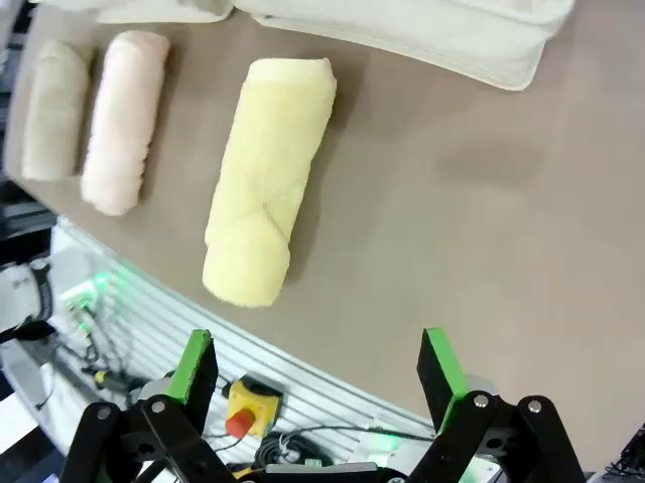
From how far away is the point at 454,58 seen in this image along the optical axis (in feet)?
0.83

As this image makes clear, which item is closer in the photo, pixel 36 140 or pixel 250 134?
pixel 250 134

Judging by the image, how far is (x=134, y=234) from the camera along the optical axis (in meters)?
0.43

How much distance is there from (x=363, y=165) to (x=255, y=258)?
0.12 m

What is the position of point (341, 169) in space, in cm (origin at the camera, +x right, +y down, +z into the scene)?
(1.6, -7.2, 32.8)

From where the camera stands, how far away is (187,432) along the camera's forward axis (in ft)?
0.26

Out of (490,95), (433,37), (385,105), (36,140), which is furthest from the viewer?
(36,140)

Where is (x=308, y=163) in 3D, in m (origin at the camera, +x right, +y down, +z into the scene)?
(-0.012, -0.072, 0.302)

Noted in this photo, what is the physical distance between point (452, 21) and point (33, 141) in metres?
0.52

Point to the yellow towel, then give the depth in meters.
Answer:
(267, 181), 0.286 meters

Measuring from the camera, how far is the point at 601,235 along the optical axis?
0.26 metres

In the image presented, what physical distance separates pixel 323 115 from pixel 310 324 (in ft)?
0.68

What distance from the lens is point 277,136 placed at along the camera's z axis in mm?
275

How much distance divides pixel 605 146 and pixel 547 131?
58 mm

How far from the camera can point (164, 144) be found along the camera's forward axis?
1.280 ft

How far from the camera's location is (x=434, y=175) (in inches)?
11.82

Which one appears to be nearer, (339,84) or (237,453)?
(339,84)

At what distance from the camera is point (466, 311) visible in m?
0.31
